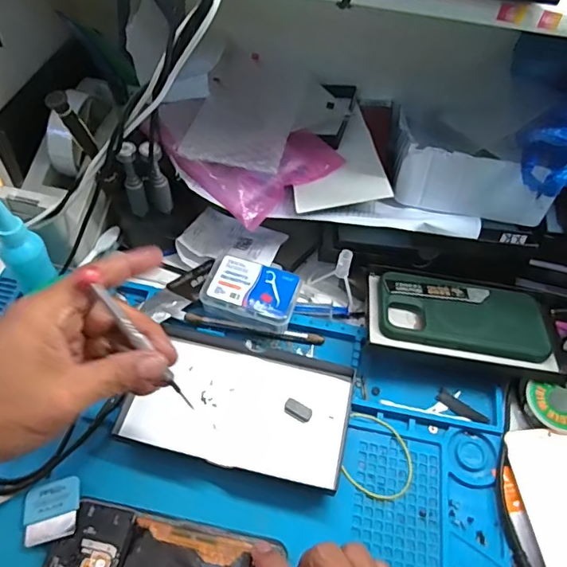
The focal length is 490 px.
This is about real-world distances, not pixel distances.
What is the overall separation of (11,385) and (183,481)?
0.532 ft

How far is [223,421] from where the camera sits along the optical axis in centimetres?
39.9

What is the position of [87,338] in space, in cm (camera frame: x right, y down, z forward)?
(-12.9, 3.6, 32.6)

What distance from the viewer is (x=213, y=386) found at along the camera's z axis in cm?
41.7

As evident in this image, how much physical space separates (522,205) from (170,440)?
355 millimetres

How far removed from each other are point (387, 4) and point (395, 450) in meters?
0.326

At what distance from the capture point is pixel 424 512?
1.232ft

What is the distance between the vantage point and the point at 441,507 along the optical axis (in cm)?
37.8

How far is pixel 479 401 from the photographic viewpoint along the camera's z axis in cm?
43.1

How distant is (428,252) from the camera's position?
46.5cm

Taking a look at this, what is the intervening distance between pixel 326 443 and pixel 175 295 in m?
0.192

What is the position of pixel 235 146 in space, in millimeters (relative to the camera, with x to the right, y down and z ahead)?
(-43, -122, 440)

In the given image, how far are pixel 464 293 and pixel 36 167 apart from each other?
16.65 inches

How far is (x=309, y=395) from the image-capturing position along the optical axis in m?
0.416

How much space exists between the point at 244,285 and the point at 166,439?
144mm

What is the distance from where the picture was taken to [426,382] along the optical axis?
17.36 inches

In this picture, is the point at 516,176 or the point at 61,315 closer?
the point at 61,315

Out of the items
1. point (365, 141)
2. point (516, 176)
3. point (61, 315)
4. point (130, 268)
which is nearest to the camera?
point (61, 315)

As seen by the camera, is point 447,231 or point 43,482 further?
point 447,231

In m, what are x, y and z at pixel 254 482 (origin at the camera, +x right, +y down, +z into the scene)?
(-0.022, 0.153, 0.381)

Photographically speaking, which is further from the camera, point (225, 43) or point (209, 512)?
point (225, 43)

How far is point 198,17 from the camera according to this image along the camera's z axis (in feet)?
1.026

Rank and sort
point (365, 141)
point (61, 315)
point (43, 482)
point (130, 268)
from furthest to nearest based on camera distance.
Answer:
point (365, 141), point (43, 482), point (130, 268), point (61, 315)
